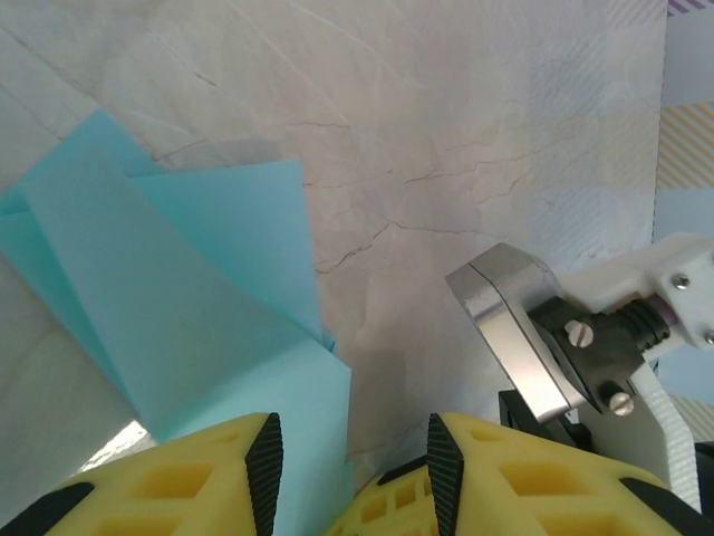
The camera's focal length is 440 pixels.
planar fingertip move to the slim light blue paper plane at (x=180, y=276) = 4 centimetres left, 3 centimetres up
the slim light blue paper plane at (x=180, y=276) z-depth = 10 centimetres
